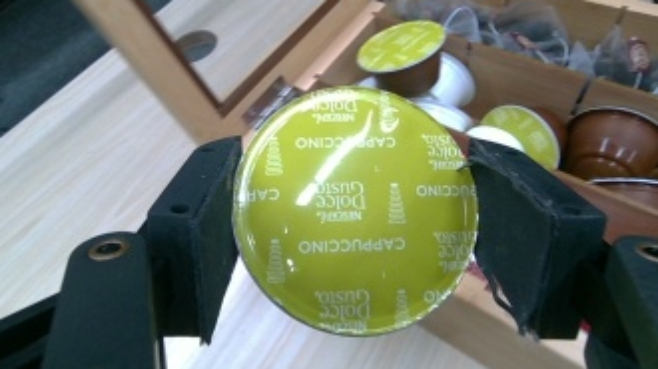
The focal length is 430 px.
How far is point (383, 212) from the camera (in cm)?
8.2
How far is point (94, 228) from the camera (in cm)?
32.2
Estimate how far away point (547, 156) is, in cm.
24.0
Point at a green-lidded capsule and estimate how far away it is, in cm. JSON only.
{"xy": [355, 210], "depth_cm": 8.2}
